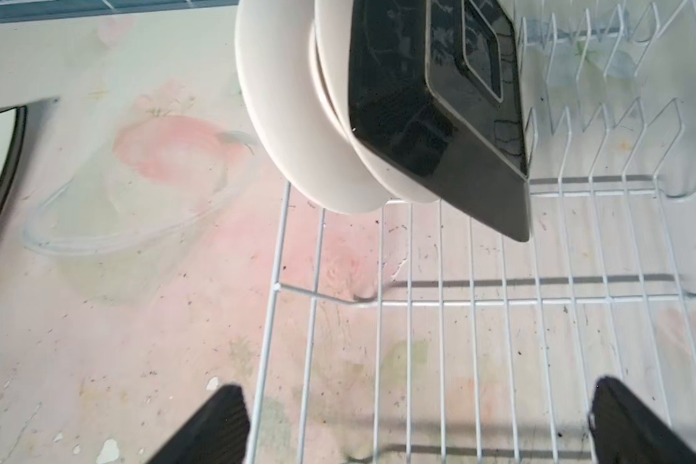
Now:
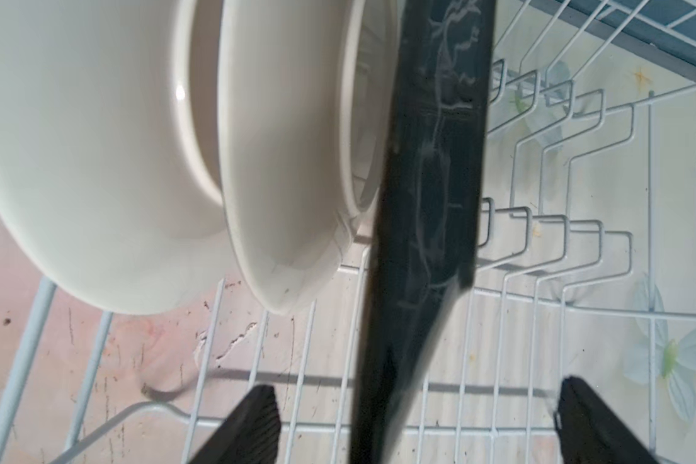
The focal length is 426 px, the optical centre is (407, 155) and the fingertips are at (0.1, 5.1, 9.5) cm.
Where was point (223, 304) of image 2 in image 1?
[389, 242]
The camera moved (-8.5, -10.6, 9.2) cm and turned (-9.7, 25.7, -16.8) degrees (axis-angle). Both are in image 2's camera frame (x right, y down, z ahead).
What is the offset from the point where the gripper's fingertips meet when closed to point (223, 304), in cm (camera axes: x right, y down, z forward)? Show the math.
Same point in image 1: (389, 242)
Lens distortion: small
With the camera's turn undone = (389, 242) rotated by (9.7, -25.7, 16.8) degrees = (166, 135)
Shift in y = 135 − 304 = -169 px
Pixels from centre = 135 − 155 = -20 px
Depth = (focal length × move down − pixels from centre × move ahead) ÷ shift = (426 × (-10.6) − (-20) × 9.2) ÷ (-169) = (-4515.6 − (-184)) ÷ (-169) = -4331.6 ÷ (-169) = 25.6 cm
Right of the camera ≈ -11.1 cm
Down from the camera ≈ 8.4 cm
Offset = (right, down, depth) − fingertips = (-11.1, 8.4, 25.6) − (0.1, 5.1, 9.5) = (-11.2, 3.3, 16.1) cm
Between the fingers? no
